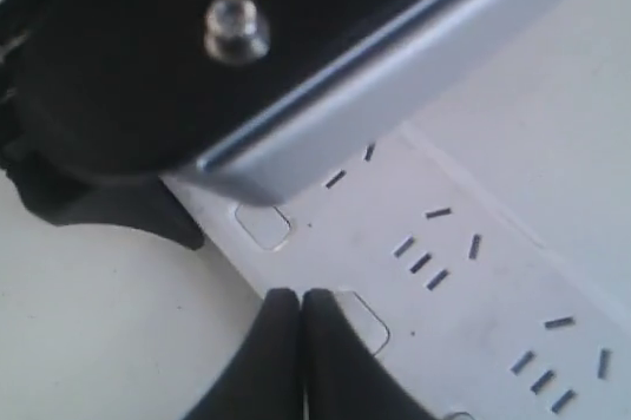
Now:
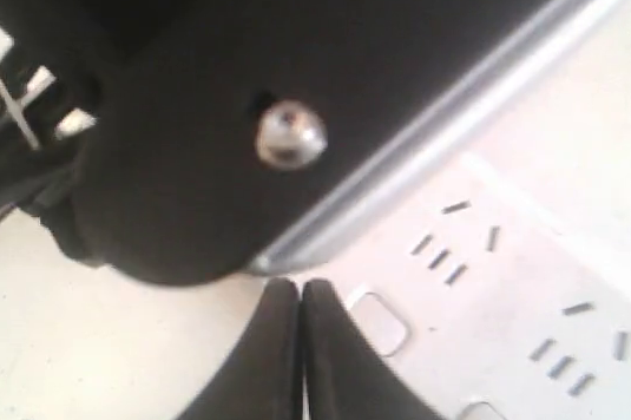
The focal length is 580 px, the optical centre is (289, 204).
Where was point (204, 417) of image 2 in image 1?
on the gripper
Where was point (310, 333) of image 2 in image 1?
on the gripper
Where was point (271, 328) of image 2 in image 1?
on the gripper
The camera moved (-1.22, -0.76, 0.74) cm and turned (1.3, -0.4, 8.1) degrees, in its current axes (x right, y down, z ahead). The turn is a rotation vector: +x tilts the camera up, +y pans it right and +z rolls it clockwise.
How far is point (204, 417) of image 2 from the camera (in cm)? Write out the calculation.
Same point in image 1: it moves with the camera, so can't triangulate
Estimated depth ≈ 7.8 cm
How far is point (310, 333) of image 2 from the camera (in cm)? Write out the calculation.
Same point in image 1: it moves with the camera, so can't triangulate
Estimated depth ≈ 10.3 cm
